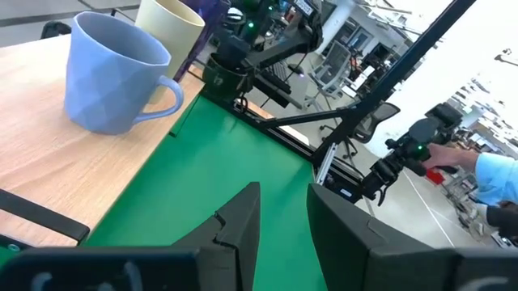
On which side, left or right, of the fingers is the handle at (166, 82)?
left
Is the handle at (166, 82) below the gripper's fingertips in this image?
no
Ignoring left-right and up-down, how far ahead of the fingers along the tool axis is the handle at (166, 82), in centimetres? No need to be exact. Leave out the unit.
19
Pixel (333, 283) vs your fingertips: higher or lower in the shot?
lower
